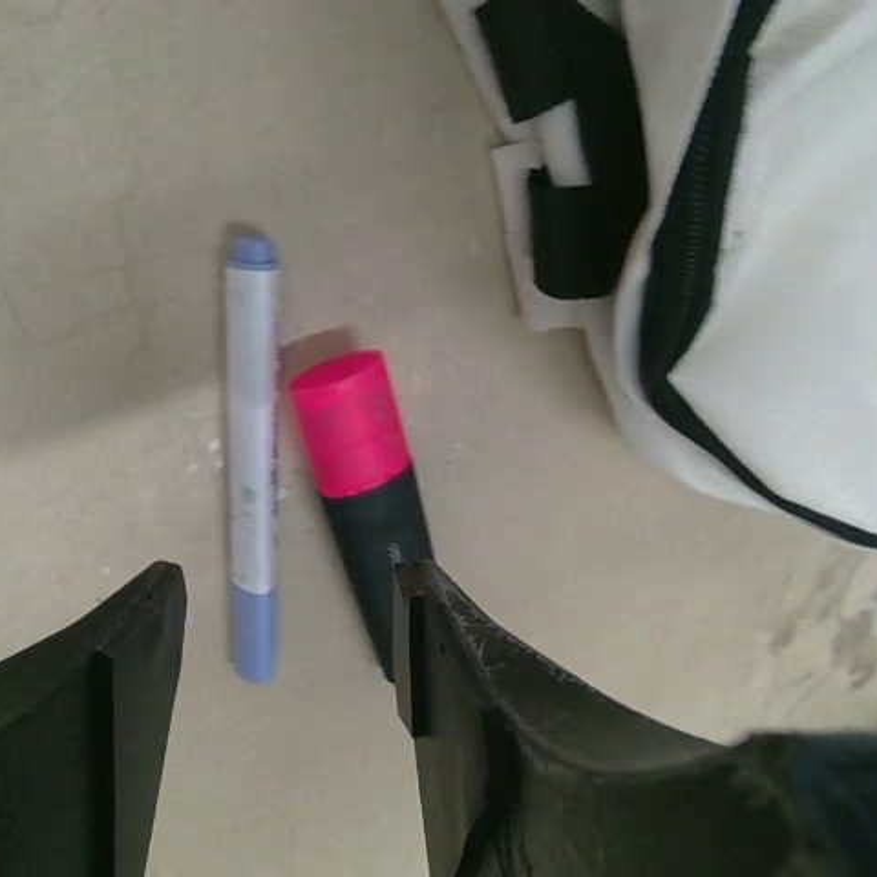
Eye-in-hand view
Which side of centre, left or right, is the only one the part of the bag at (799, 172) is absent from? left
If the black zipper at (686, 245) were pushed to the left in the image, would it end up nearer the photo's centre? yes
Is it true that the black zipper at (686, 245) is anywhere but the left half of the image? yes
